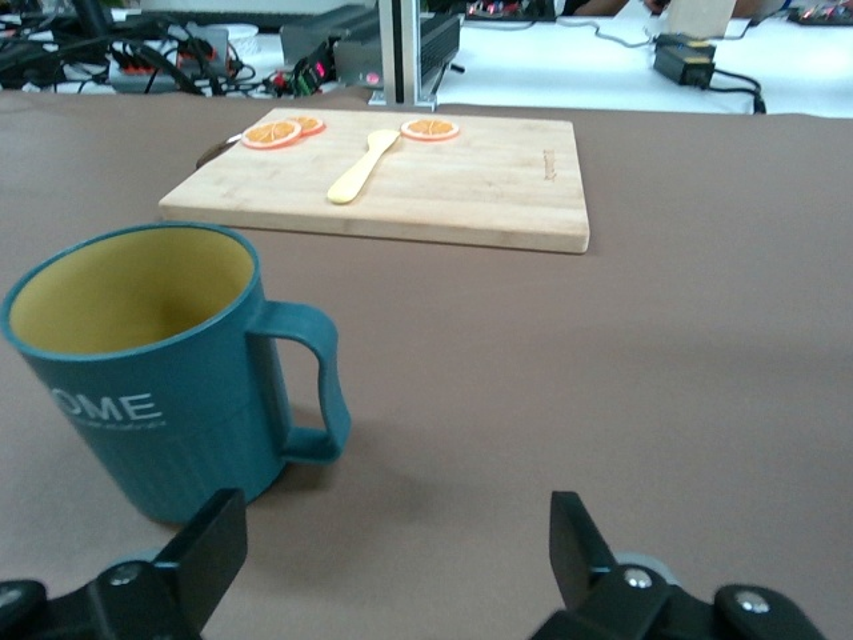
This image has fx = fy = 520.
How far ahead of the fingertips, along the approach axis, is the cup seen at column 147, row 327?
69 millimeters
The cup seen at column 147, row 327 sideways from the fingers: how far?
left by 116 millimeters
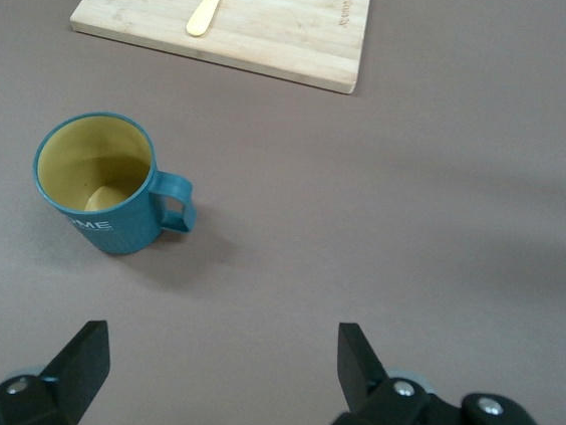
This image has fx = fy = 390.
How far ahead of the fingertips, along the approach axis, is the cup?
184 millimeters
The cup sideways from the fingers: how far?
left by 123 millimeters
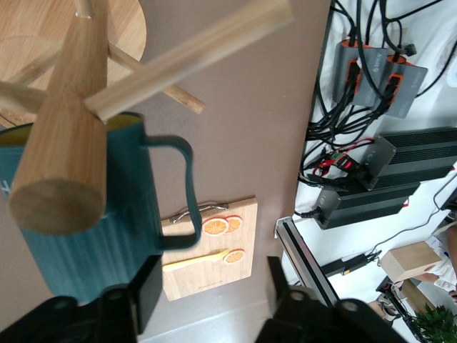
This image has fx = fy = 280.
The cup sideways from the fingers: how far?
left by 66 millimeters
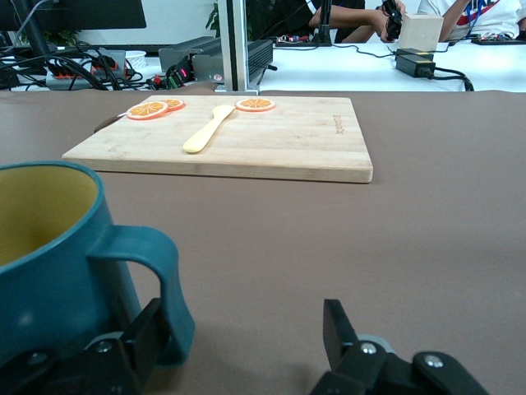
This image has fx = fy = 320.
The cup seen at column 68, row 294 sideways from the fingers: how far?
left by 58 millimeters
